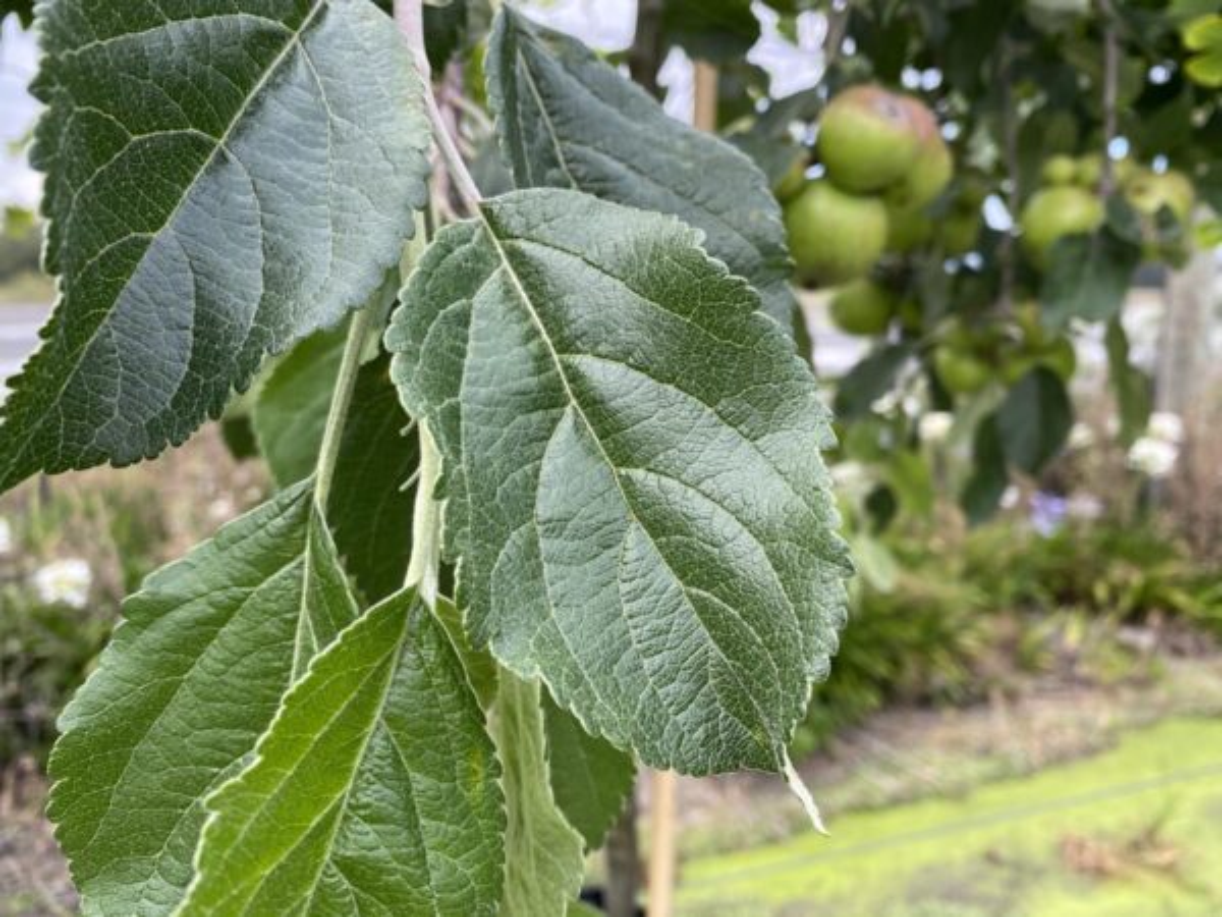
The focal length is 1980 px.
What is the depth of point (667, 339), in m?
0.288
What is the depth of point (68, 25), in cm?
27.1
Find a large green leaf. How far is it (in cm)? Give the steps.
Location: (628, 475)
Edge pixels: (502, 198), (770, 769)
Apparent size = √((770 − 502)² + (769 − 198)²) = 631 px
Physical size ≈ 9.0 cm
Depth = focal length × physical size / apparent size = 1980 × 9.0 / 631 = 28.2 cm
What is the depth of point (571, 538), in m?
0.282
